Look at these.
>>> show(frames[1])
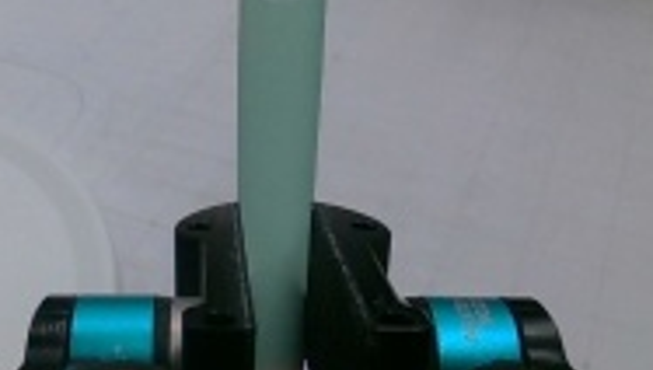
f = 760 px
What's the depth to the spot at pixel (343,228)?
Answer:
9.8cm.
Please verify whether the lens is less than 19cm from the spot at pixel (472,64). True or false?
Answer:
False.
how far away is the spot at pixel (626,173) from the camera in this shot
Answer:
29.0cm.
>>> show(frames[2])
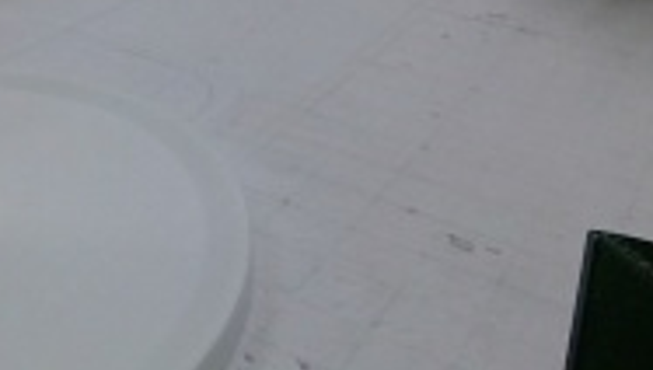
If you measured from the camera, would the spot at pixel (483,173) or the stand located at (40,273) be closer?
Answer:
The stand located at (40,273).
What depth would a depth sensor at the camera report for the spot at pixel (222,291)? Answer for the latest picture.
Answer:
19.1cm.
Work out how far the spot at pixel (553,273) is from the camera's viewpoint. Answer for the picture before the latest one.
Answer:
25.2cm.
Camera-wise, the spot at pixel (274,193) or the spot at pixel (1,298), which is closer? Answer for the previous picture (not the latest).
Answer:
The spot at pixel (274,193).
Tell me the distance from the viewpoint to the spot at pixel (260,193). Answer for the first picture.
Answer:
9.7cm.
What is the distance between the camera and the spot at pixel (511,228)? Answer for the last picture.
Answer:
24.8cm.
